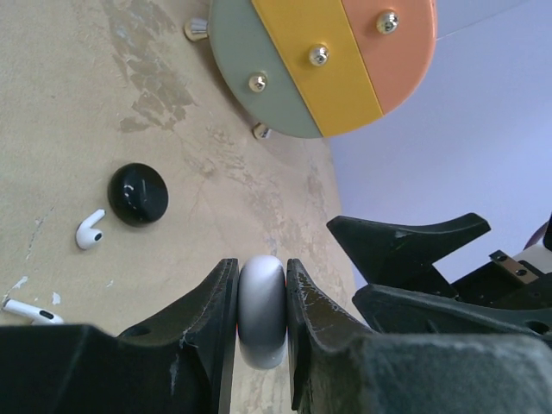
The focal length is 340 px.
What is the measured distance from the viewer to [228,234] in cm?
37.3

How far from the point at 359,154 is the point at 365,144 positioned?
0.028 metres

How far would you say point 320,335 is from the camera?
71mm

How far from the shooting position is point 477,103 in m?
0.695

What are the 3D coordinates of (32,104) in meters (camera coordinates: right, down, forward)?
(-0.162, -0.069, 0.216)

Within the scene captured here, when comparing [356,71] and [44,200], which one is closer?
[44,200]

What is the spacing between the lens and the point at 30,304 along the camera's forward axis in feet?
0.625

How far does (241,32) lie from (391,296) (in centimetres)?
32.2

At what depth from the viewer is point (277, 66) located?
1.245 feet

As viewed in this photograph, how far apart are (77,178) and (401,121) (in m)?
0.703

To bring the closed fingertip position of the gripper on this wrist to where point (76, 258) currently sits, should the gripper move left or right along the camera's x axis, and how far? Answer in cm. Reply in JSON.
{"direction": "left", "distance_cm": 12.6}

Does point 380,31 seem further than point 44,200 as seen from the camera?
Yes

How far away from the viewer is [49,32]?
239 millimetres

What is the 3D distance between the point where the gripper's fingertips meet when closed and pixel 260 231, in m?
0.288

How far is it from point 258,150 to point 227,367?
15.71 inches

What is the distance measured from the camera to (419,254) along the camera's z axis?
25.4 cm

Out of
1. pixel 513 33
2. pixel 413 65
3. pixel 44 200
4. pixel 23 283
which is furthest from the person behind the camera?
pixel 513 33

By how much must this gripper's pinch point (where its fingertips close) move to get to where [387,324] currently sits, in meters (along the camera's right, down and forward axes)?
(0.058, 0.029, 0.008)

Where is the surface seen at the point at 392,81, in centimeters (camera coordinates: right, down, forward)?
(12.6, -14.5, 37.8)

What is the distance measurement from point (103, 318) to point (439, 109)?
74.8cm

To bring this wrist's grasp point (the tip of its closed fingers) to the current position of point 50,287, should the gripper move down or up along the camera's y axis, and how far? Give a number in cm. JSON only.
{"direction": "down", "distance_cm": 2.2}

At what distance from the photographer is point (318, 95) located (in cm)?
39.8

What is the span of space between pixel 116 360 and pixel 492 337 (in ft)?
0.140

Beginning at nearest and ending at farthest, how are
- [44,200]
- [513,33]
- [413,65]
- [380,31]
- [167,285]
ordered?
[44,200]
[167,285]
[380,31]
[413,65]
[513,33]

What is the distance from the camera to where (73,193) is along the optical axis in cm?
22.7

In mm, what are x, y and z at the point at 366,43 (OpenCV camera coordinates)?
(91, -174, 349)

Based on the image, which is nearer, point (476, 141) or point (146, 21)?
point (146, 21)
